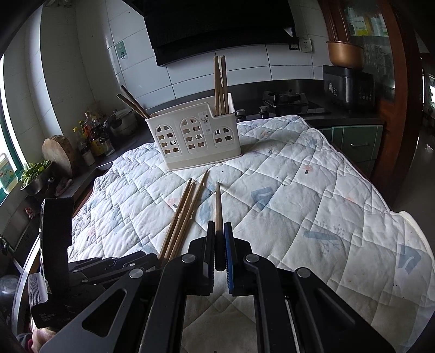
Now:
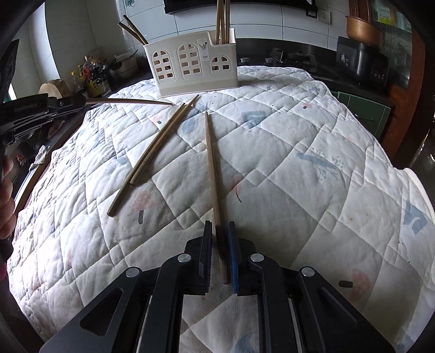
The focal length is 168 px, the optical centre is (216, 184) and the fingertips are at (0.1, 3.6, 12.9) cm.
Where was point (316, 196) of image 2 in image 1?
[320, 270]
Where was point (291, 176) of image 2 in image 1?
[300, 258]
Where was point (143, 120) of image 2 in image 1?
[157, 200]
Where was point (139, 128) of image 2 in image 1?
[157, 212]
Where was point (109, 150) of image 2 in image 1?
[131, 235]
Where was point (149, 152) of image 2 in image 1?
[174, 244]
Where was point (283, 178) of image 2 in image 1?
[293, 261]
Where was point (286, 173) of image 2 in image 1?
[296, 255]
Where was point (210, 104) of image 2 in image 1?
[220, 183]
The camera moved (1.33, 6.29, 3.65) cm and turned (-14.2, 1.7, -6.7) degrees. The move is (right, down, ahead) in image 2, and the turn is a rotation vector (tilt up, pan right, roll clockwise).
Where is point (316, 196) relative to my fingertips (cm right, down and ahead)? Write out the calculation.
Match in image 1: (320, 270)
Lens distortion: too large to triangulate
Depth by eye ≈ 14.0 cm
Right of the camera ≈ 9.5 cm
Down from the camera ≈ 1.1 cm
Offset = (right, down, depth) - fingertips = (9.5, 1.1, 14.0) - (0.1, 3.6, 12.9) = (9.4, -2.5, 1.1) cm
If I closed now, would that point be between the fingertips? no
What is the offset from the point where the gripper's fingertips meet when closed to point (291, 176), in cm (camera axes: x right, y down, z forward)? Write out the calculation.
Match in image 1: (300, 258)
Lens distortion: too large to triangulate
Depth by eye ≈ 15.8 cm
Right of the camera ≈ 7.5 cm
Down from the camera ≈ -0.8 cm
Offset = (right, down, depth) - fingertips = (7.5, -0.8, 15.8) - (0.1, 3.6, 12.9) = (7.4, -4.4, 2.9) cm
If I closed now, would that point be between the fingertips? no
